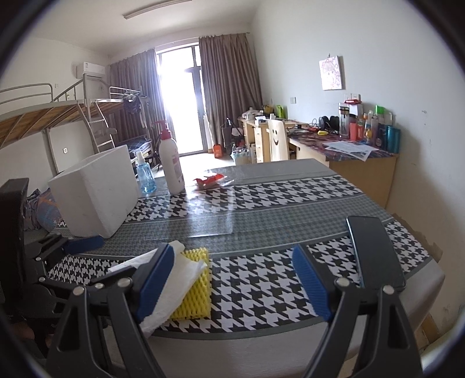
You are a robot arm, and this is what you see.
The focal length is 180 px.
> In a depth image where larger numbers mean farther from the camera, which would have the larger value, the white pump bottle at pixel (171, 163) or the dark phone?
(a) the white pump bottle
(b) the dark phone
(a)
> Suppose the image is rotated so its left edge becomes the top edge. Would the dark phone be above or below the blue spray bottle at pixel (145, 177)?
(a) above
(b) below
(b)
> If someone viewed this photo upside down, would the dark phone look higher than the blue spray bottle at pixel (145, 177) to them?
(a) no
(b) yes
(b)
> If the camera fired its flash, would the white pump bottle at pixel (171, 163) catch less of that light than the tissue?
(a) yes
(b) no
(a)
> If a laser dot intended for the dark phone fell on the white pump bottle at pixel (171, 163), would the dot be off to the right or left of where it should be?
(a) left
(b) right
(a)
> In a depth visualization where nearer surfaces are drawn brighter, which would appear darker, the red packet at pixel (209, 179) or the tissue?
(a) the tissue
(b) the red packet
(b)
